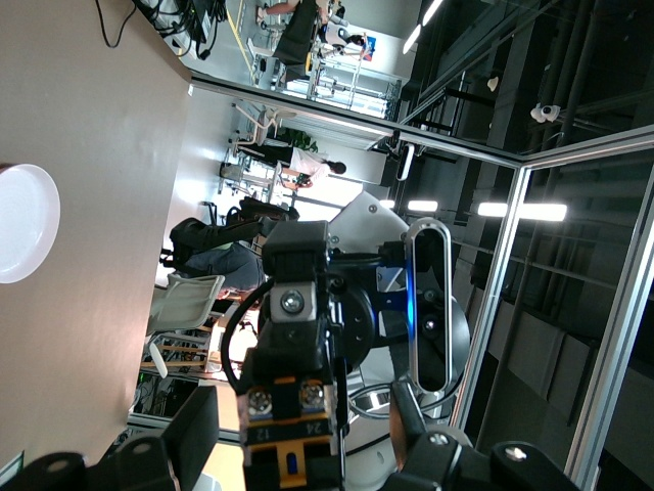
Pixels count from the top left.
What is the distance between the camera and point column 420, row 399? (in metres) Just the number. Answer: 0.318
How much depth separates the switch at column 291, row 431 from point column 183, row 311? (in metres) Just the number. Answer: 1.937
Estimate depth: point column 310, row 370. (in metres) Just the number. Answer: 0.149
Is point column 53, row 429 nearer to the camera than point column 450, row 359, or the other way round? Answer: point column 450, row 359
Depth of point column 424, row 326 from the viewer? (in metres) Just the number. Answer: 0.230
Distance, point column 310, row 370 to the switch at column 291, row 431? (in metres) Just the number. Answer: 0.022
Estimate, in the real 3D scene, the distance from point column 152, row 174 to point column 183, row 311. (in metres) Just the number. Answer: 1.094
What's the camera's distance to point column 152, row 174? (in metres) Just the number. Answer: 1.166
